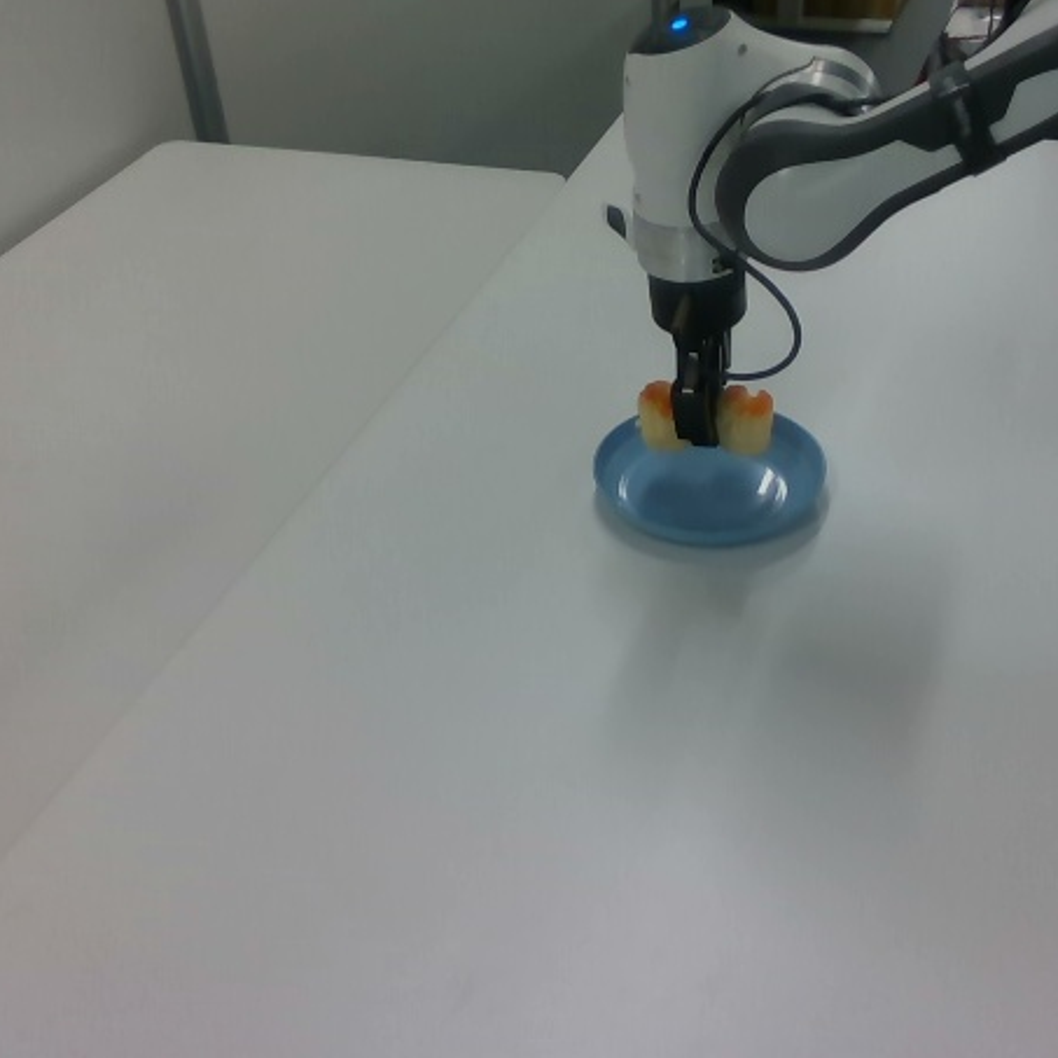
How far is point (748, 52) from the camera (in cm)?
94.7
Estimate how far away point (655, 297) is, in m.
1.086
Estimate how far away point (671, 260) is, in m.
1.037
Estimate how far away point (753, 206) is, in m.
0.897
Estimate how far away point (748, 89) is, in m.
0.963
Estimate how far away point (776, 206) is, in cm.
89.0
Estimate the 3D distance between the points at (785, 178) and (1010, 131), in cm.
13.4
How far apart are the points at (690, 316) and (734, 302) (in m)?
0.036
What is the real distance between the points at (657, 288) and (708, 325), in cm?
4.8
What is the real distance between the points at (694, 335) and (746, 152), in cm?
20.8
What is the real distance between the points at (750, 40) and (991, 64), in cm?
17.3
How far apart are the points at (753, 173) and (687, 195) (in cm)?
11.2
